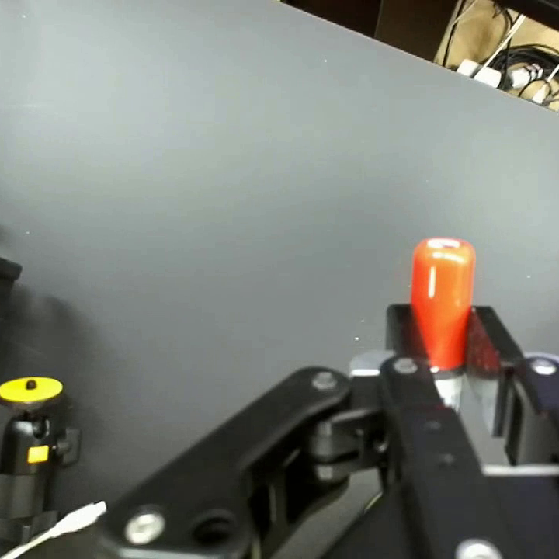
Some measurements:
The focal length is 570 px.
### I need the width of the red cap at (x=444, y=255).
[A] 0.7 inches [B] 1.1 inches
A

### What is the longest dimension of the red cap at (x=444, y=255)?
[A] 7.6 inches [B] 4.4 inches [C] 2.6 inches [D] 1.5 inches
D

